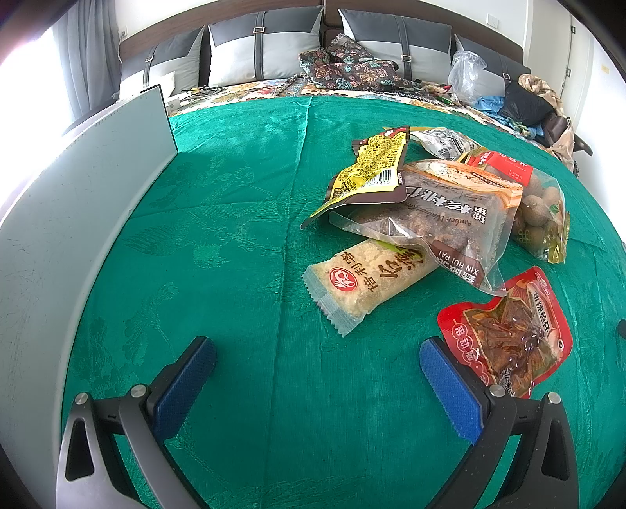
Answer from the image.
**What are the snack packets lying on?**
A green cloth

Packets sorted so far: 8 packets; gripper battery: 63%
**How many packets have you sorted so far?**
I have sorted 8 packets so far.

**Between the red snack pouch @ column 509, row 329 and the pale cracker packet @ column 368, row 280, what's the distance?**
3.6 inches

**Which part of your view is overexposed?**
The left edge, by the curtain

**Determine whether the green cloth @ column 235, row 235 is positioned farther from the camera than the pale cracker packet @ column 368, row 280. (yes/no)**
yes

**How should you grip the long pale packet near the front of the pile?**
Gently, so the contents don't get crushed

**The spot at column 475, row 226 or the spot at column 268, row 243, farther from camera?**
the spot at column 268, row 243

